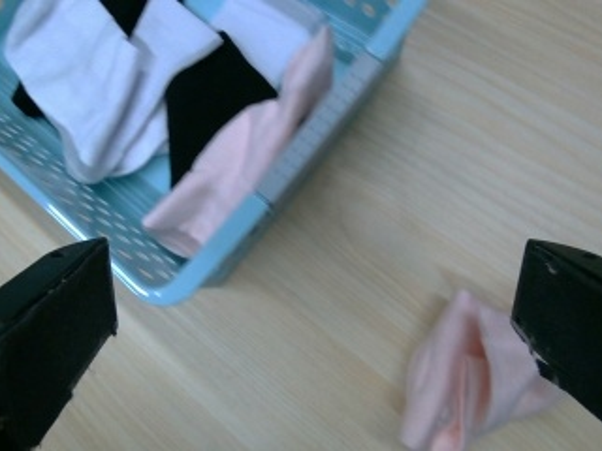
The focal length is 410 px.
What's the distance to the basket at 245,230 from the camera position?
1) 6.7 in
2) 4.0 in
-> 1)
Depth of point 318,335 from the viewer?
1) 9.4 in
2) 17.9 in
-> 1)
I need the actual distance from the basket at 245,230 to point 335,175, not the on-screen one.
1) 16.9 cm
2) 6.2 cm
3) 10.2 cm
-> 3)
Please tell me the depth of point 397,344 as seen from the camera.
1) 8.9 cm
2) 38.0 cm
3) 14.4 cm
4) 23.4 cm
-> 4)
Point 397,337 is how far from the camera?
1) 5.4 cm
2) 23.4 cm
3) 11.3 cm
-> 2)
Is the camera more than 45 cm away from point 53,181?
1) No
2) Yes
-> 1)
